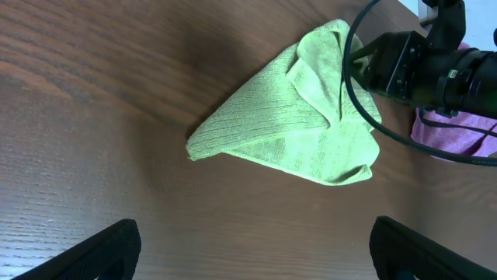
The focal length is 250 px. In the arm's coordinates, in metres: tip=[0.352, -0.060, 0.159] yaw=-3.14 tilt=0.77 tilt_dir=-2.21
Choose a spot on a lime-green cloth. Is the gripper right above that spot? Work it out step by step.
Lime-green cloth: pixel (289, 124)
Going straight down, the gripper lands at: (160, 196)
Error right in the picture ≈ 0.143 m
Error up in the picture ≈ 0.083 m
Picture right, in the arm's axes = (cos(yaw), sin(yaw)) = (cos(-3.14), sin(-3.14)) = (-1.000, -0.002)
Picture up, in the arm's axes = (-sin(yaw), cos(yaw)) = (0.002, -1.000)
Move = error right × picture right + error up × picture up = 0.143 × (-1.000, -0.002) + 0.083 × (0.002, -1.000) = (-0.143, -0.083) m
New position = tip + move = (0.352, -0.060) + (-0.143, -0.083) = (0.209, -0.143) m
Distance to move = √((-0.143)² + (-0.083)²) = 0.165 m
Lined up (within 0.02 m)? 0.165 ≥ 0.02, so no
